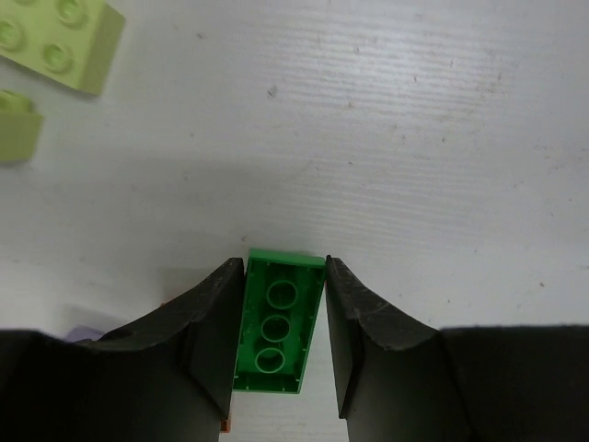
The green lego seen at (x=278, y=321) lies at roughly one hundred fifty-three millimetres from the camera.
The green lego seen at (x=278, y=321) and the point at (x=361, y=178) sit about seventy-one millimetres from each other.
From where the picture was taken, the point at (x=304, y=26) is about one hundred forty-two millimetres away.
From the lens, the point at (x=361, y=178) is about one hundred fifty-eight millimetres away.
